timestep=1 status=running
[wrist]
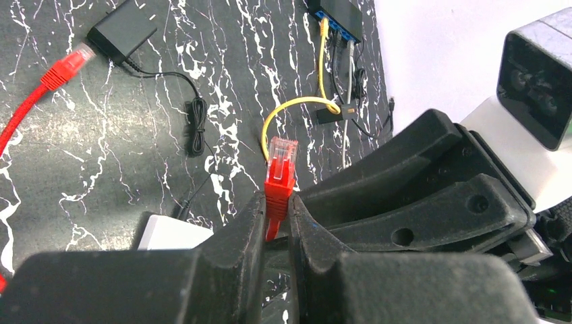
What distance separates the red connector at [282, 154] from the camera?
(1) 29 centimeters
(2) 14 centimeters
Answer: 2
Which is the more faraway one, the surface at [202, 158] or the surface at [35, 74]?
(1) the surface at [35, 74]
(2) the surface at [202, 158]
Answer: 2
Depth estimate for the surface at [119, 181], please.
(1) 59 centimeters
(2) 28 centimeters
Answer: 2
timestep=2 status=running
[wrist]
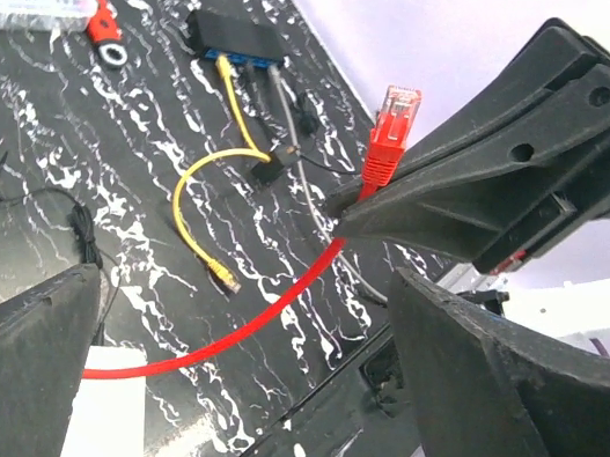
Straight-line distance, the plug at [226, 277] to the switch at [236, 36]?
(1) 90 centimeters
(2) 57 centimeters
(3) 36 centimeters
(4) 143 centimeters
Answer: 3
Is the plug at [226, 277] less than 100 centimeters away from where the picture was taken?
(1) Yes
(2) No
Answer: 1
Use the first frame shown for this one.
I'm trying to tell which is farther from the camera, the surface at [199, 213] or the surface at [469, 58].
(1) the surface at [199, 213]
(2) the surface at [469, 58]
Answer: 2
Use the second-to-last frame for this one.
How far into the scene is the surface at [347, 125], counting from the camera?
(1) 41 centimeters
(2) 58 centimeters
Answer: 2
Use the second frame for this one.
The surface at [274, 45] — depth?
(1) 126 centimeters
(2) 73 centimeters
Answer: 2
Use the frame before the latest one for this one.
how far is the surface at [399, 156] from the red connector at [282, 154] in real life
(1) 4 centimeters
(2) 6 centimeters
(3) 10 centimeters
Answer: 2
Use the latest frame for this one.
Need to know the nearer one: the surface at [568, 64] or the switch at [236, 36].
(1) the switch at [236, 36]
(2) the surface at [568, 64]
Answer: 2
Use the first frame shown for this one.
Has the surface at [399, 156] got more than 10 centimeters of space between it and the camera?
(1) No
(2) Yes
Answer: 2
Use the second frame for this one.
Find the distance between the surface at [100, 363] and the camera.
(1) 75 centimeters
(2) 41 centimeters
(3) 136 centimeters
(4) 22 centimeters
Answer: 2
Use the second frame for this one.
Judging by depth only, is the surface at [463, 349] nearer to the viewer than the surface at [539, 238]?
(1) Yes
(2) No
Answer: 1
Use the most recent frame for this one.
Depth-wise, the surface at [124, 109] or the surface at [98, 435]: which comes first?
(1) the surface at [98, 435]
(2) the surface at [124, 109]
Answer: 1
